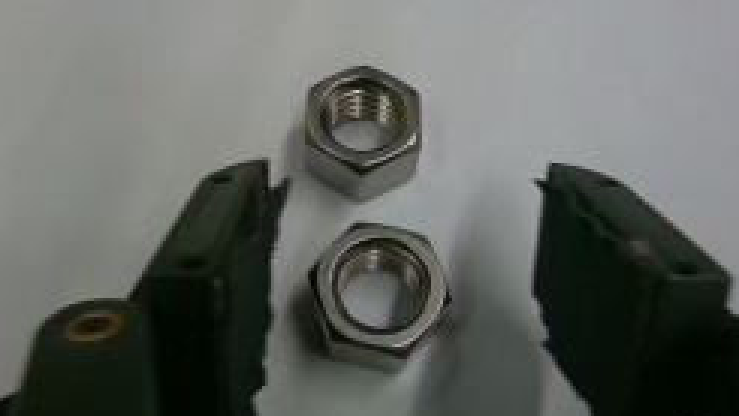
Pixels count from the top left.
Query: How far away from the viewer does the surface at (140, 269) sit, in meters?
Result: about 0.116 m
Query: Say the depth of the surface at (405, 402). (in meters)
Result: about 0.110 m
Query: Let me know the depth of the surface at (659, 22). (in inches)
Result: about 5.8 in
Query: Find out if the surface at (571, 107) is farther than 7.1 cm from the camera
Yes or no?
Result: yes
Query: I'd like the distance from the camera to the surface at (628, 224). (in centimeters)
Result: about 8.0 cm
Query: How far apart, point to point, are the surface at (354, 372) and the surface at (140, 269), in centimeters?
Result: about 4.2 cm
